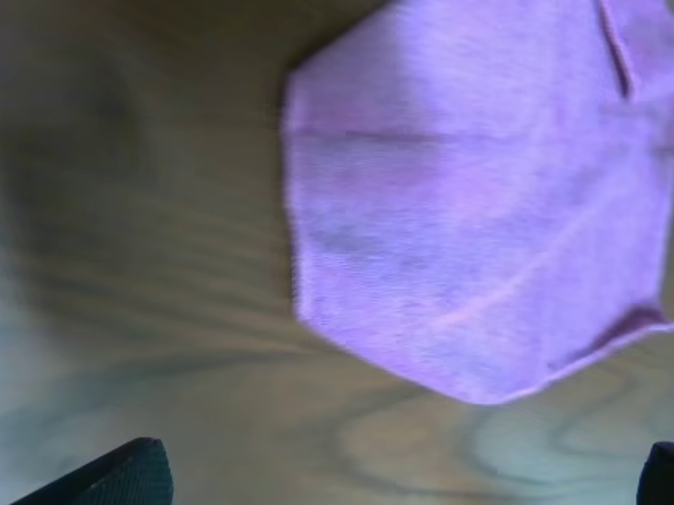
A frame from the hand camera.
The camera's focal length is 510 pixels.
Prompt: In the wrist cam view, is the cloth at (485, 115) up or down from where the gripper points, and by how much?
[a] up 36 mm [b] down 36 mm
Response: a

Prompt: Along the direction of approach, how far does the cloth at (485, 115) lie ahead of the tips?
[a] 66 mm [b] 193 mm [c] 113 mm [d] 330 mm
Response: b

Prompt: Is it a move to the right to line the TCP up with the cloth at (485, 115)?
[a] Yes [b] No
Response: a

